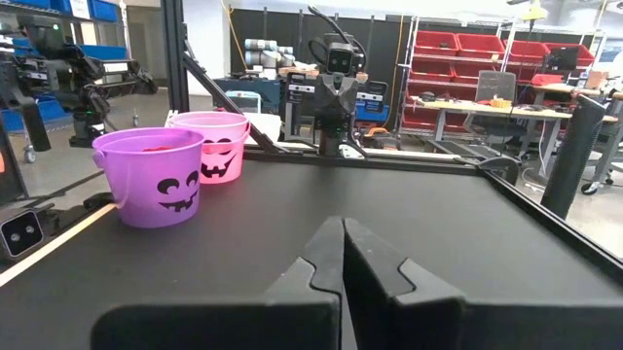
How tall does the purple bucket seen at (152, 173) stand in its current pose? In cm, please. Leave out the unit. 11.3
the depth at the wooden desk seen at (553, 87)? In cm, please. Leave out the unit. 341.2
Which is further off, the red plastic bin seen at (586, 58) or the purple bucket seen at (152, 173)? red plastic bin
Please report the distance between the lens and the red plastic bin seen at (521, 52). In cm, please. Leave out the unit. 375.3
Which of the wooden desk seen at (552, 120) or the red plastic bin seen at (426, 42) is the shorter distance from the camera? wooden desk
